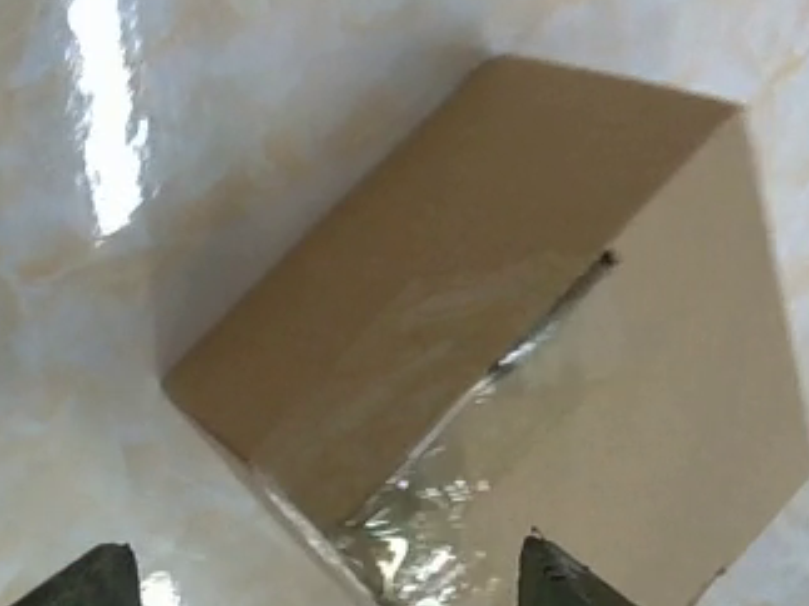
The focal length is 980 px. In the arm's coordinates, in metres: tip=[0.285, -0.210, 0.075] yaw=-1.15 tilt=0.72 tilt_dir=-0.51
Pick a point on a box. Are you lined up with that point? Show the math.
Box: at (524, 334)
Going straight down, the gripper lands at: (285, 537)
Offset right in the image ≈ 0.040 m
Offset up in the image ≈ 0.028 m
Image right, in the arm's axes = (cos(yaw), sin(yaw)) = (cos(-1.15), sin(-1.15)) = (0.408, -0.913)
Image up, in the arm's axes = (-sin(yaw), cos(yaw)) = (0.913, 0.408)
Move = offset right × image right + offset up × image up = 0.040 × (0.408, -0.913) + 0.028 × (0.913, 0.408) = (0.042, -0.025) m
Target = tip + move = (0.285, -0.210) + (0.042, -0.025) = (0.327, -0.235) m
Distance to move = √(0.042² + (-0.025)²) = 0.049 m
Lined up (within 0.02 m)? 0.049 ≥ 0.02, so no
